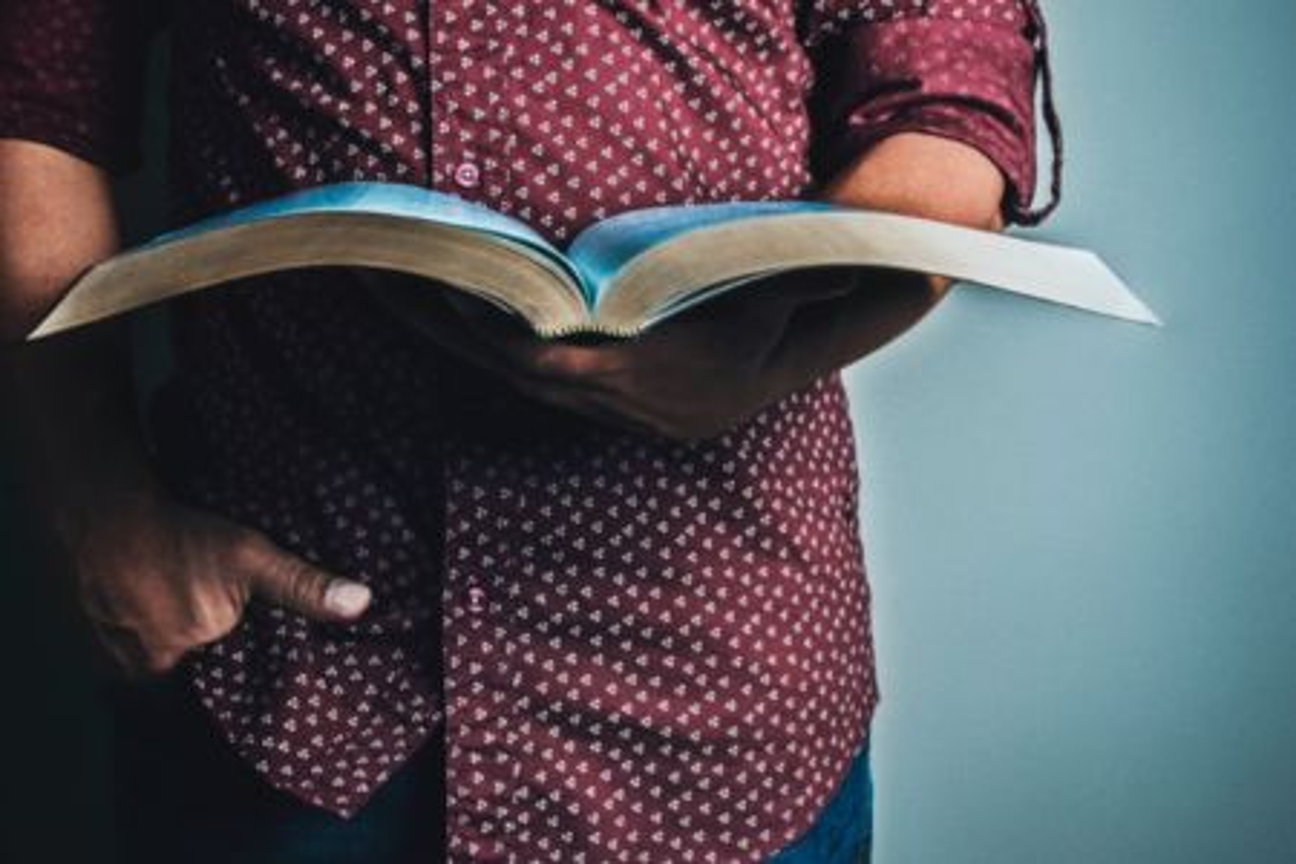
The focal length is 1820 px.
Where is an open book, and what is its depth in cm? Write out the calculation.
Pixel: (591, 263)
Edges: (90, 272), (1153, 315)
Size in the image = sqrt((1153 - 90)**2 + (315 - 272)**2) = 1064 px
Physical size ~ 36.0 cm
Distance = focal length * physical size / size in the image = 1820 * 36.0 / 1064 = 61.6 cm
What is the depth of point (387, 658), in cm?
81.2
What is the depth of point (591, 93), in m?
0.775
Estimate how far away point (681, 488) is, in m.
0.806
